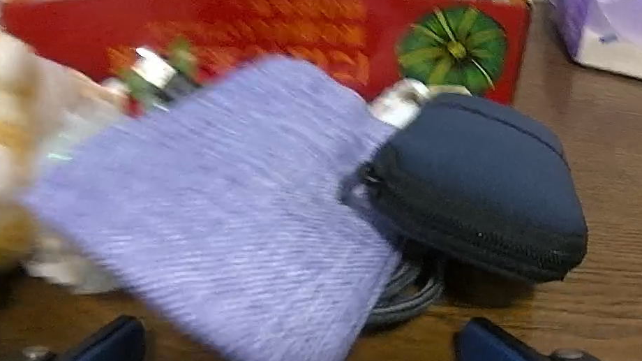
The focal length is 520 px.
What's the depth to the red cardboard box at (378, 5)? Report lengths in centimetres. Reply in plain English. The camera is 25.8 centimeters from the red cardboard box at (378, 5).
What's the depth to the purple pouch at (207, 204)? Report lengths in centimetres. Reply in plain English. The camera is 13.8 centimeters from the purple pouch at (207, 204).
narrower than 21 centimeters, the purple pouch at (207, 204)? Yes.
